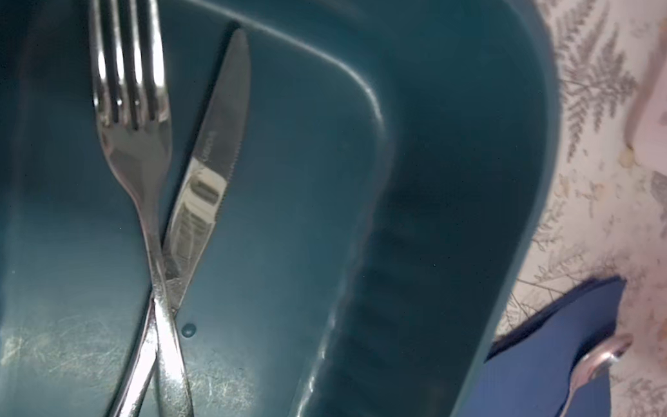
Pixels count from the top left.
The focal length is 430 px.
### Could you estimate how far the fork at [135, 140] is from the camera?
13.5 cm

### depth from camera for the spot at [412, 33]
14.7 cm

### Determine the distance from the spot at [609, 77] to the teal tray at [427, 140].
13.8 cm

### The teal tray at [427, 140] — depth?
17.7 cm

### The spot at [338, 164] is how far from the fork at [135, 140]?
7.9 cm

